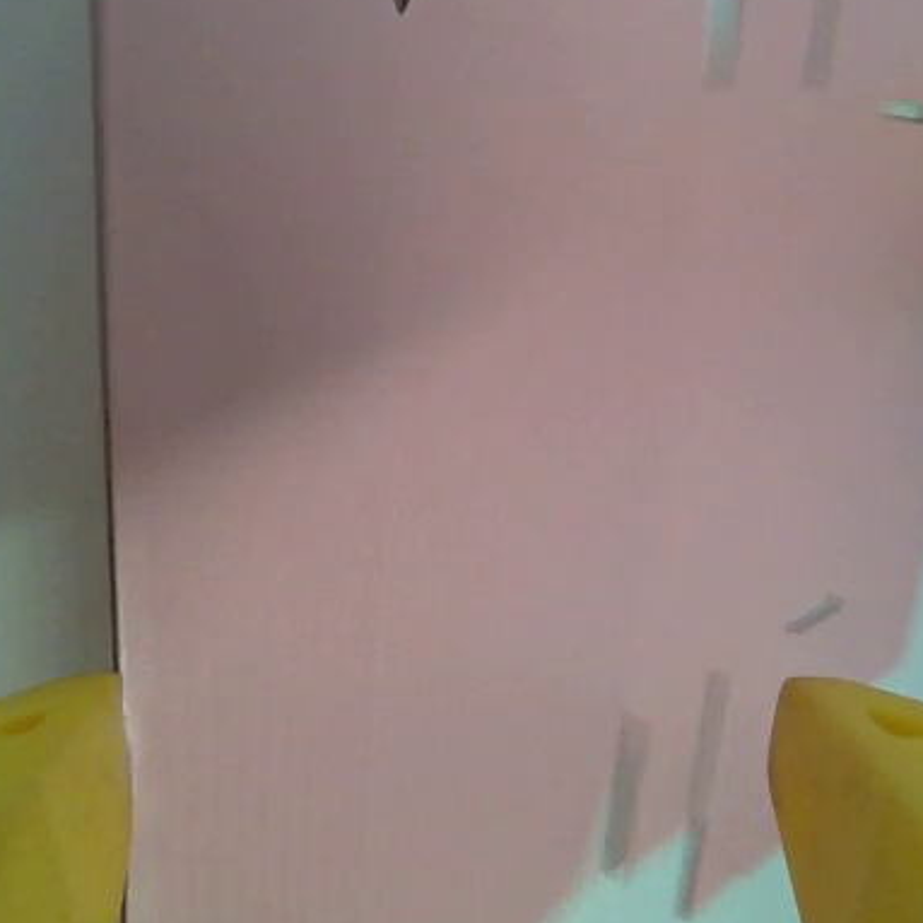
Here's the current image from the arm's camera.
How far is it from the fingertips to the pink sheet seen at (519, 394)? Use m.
That's about 0.087 meters.
